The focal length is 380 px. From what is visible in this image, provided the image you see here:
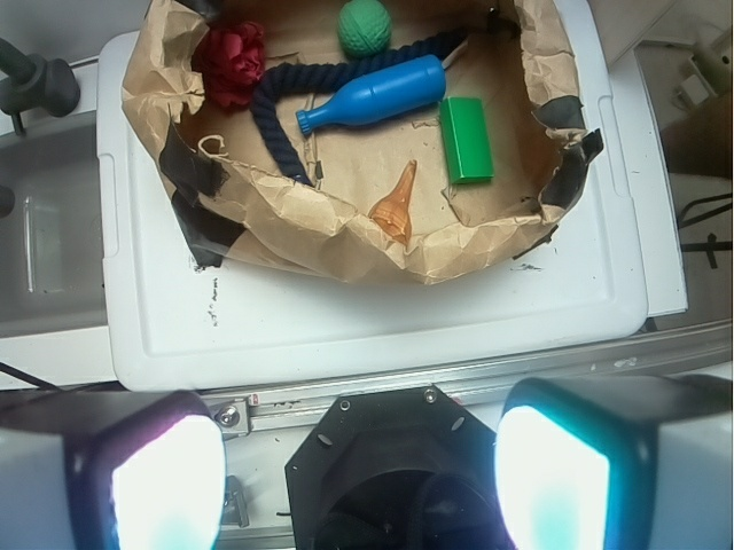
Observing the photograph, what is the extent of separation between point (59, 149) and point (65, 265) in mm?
96

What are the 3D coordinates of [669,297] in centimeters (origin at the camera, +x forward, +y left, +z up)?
(28.5, -25.8, -1.4)

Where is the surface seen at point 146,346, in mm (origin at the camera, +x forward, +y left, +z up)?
(279, 152, -50)

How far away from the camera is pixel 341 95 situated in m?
0.270

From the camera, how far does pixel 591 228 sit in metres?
0.287

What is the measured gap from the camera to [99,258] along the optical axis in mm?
286

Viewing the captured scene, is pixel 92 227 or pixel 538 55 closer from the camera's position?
pixel 538 55

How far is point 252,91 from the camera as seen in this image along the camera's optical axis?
278 millimetres

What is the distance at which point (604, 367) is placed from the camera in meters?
0.275

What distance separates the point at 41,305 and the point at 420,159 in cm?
31.9

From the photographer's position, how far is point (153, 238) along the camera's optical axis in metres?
0.285

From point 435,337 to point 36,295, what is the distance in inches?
12.40

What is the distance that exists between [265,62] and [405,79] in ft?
0.360

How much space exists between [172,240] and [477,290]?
0.234 m

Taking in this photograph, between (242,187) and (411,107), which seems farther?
(411,107)

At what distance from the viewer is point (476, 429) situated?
25.0cm

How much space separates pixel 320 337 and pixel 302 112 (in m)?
0.165

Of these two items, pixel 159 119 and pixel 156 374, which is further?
pixel 156 374

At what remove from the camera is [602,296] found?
0.283 m

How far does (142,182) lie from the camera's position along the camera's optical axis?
28.6cm

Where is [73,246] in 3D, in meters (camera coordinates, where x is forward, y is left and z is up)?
(0.286, 0.217, 0.027)
